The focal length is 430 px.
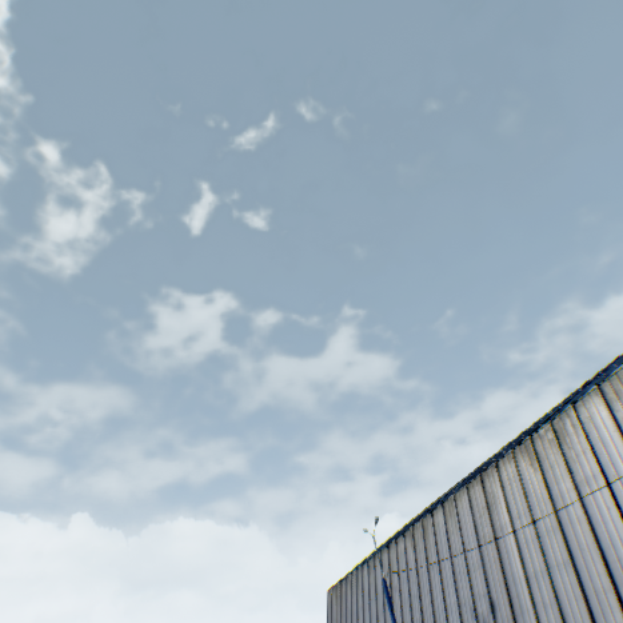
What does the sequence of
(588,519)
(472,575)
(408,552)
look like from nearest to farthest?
(588,519), (472,575), (408,552)

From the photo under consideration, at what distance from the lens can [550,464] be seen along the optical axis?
19.7m

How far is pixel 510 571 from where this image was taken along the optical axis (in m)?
20.6

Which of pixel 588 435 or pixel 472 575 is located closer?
pixel 588 435

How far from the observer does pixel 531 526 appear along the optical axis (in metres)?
20.0

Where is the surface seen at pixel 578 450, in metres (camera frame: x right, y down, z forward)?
(10.55, 5.53, 18.41)

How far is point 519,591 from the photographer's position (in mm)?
19864

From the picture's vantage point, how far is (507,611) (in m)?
20.3

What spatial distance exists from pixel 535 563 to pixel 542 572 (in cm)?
45

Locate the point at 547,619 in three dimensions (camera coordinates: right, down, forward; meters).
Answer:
(9.12, 12.09, 18.16)

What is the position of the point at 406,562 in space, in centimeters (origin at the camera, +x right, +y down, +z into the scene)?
(610, 1676, 2993)

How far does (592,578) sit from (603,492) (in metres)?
3.00

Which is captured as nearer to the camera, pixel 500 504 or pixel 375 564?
pixel 500 504

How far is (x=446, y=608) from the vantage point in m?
24.7

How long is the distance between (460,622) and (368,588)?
13.5 meters

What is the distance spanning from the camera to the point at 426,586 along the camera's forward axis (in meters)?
27.1

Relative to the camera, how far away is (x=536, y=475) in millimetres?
20277

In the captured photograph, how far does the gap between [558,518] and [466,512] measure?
6.84 meters

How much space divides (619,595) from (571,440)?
529 cm

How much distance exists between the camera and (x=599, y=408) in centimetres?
1783

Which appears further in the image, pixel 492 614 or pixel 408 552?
pixel 408 552

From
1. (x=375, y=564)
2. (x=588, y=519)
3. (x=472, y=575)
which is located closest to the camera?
(x=588, y=519)

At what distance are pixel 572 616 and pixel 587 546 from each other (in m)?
2.65
